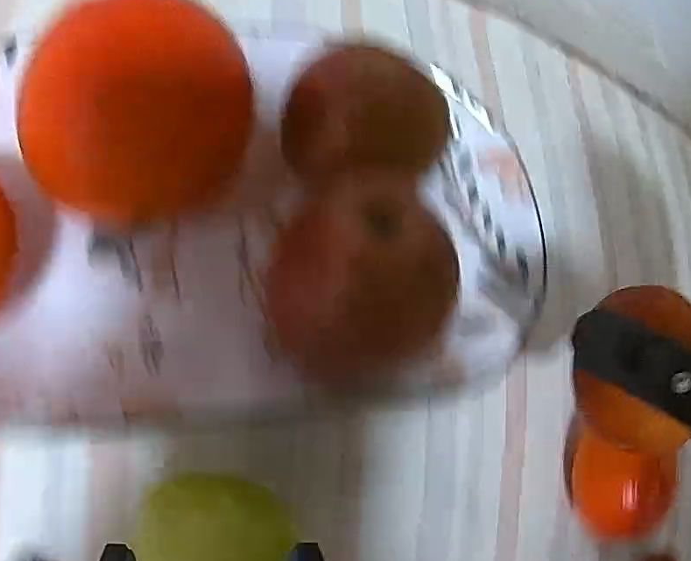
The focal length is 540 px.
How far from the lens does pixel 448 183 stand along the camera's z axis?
25.2 centimetres

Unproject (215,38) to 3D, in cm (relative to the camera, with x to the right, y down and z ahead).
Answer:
(-3.5, -7.7, 15.3)

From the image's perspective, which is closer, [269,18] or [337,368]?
[337,368]

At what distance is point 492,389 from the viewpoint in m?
0.244

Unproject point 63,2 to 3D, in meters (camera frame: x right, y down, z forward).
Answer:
(-0.123, -0.147, 0.215)

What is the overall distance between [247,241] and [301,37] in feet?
0.322

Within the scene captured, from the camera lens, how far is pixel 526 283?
0.772 feet

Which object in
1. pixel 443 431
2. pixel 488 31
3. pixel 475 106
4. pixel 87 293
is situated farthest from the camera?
pixel 488 31

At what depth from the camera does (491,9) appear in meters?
0.327

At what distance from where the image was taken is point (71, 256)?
17.8 centimetres

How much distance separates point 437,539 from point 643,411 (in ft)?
0.379

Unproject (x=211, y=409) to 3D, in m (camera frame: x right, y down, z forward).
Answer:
(-0.043, 0.041, 0.166)

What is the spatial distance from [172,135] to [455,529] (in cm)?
19.4

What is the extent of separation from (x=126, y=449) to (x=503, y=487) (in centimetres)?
17.0

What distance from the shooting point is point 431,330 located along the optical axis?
6.56 inches

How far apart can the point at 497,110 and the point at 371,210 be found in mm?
181

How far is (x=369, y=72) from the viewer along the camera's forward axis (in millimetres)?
180

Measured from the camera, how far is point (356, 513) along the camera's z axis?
202 mm

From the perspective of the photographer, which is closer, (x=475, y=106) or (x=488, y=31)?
(x=475, y=106)

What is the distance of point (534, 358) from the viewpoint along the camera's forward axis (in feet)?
0.852

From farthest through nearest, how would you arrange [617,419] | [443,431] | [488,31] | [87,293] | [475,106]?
[488,31] → [475,106] → [443,431] → [87,293] → [617,419]

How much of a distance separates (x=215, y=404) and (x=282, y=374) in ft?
0.095

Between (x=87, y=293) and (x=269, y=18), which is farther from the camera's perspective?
(x=269, y=18)
